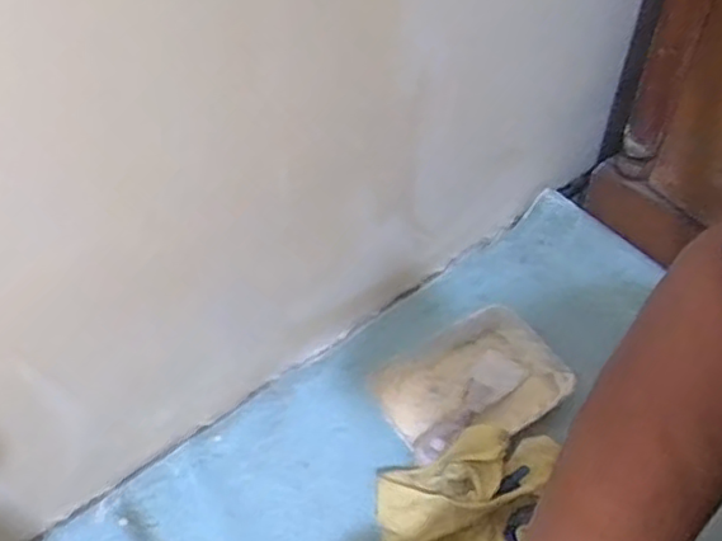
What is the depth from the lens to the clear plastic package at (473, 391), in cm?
71.3
